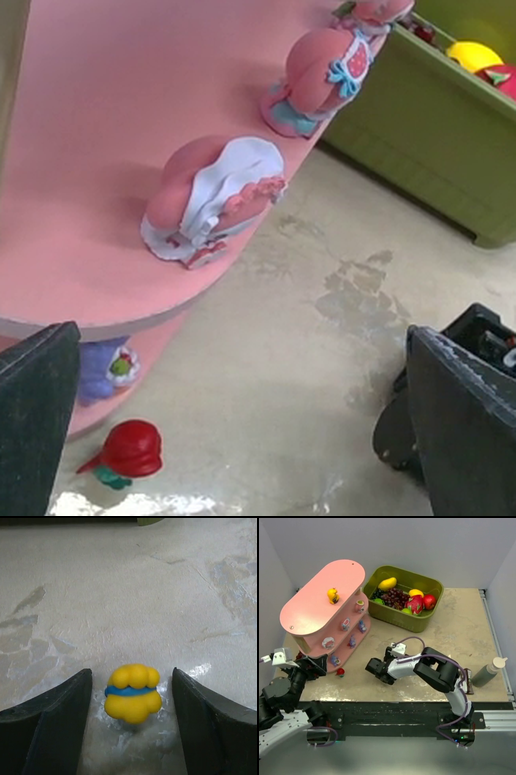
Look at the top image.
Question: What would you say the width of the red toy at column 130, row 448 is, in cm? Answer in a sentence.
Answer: To fit around the red toy at column 130, row 448, the fingers should spread 3.2 cm.

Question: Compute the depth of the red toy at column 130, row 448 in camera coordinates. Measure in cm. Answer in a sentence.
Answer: The red toy at column 130, row 448 has a depth from the camera of 35.1 cm.

